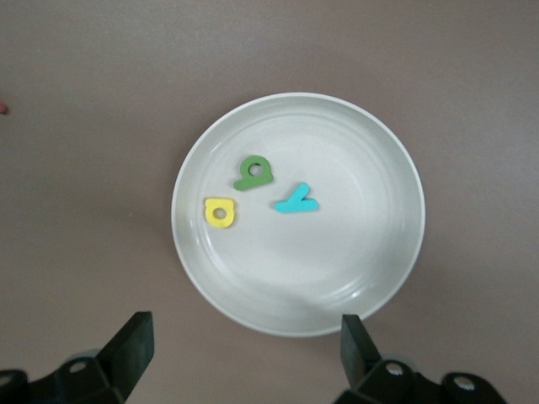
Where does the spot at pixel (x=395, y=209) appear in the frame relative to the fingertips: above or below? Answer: In the frame, the spot at pixel (x=395, y=209) is above the fingertips.
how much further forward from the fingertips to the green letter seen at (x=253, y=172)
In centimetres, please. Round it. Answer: Looking down the gripper's axis, the fingertips are behind the green letter seen at (x=253, y=172) by 11 centimeters.
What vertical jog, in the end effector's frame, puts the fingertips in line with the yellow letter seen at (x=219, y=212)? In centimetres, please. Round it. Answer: The gripper's vertical error to the yellow letter seen at (x=219, y=212), expressed in its own frame, is 4 centimeters up.
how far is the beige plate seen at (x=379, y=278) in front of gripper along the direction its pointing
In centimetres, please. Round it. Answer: Along where the gripper points, the separation between its tips and the beige plate seen at (x=379, y=278) is 11 centimeters.
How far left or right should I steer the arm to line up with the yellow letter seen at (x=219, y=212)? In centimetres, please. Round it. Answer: Relative to the jaws, the side-to-side position of the yellow letter seen at (x=219, y=212) is 3 centimeters to the left.
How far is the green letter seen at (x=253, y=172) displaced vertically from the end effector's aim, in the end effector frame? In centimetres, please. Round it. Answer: The vertical component of the green letter seen at (x=253, y=172)'s offset from the gripper axis, in the wrist image, is 7 centimeters up.
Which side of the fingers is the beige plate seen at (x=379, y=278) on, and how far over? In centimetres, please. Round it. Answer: Measured left/right from the fingertips, the beige plate seen at (x=379, y=278) sits 10 centimeters to the right.
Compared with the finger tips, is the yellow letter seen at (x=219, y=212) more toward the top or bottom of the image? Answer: The yellow letter seen at (x=219, y=212) is closer to the top edge than the finger tips.
